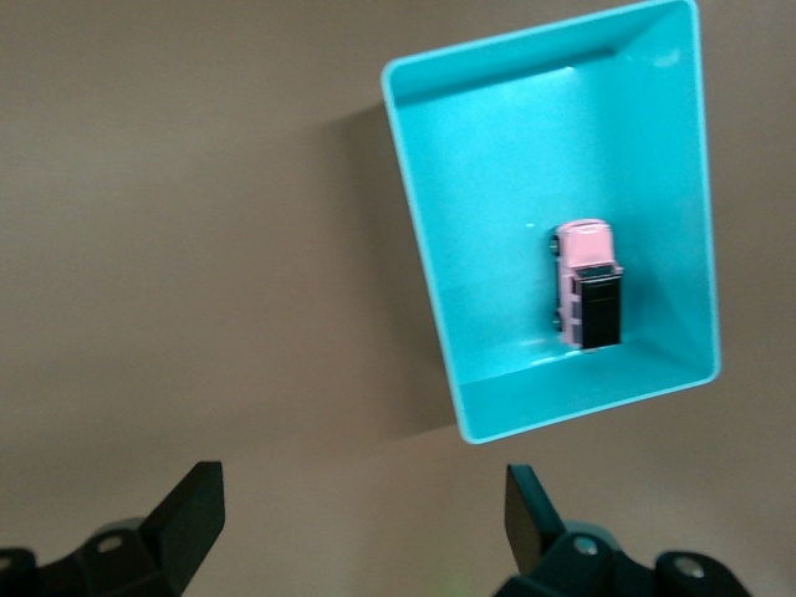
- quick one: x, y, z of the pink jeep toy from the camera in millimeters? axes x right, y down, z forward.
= (183, 17, 472)
